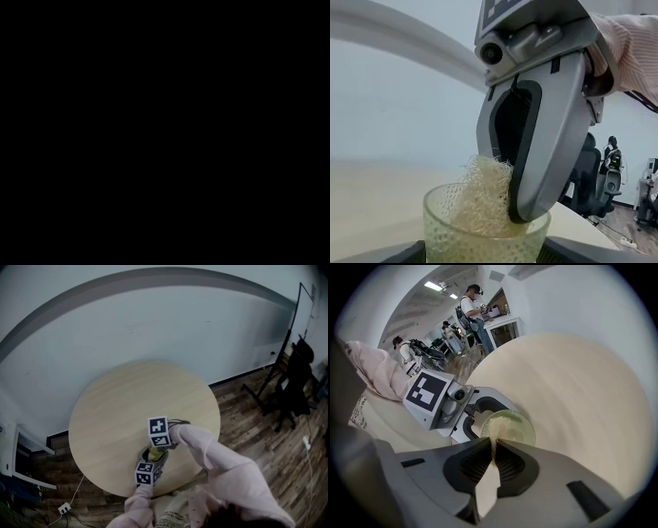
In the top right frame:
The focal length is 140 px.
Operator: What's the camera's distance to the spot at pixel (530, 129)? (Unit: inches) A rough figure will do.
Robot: 4 inches
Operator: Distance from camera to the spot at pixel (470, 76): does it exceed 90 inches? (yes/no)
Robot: No
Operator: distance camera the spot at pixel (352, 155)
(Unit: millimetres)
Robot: 488 millimetres
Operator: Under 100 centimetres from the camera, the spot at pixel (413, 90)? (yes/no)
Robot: Yes
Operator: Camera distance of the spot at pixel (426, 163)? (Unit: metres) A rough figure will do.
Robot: 0.80 metres
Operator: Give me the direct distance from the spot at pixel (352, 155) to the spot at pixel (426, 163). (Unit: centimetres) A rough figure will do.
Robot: 41 centimetres
